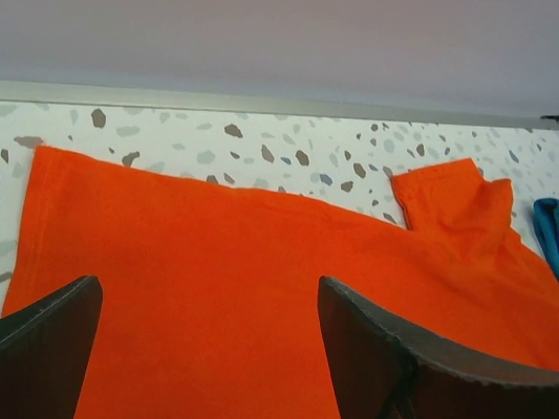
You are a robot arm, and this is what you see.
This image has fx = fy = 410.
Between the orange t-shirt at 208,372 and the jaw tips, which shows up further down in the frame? The orange t-shirt at 208,372.
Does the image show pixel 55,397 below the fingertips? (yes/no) Yes.
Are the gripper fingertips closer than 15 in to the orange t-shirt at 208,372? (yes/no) Yes.
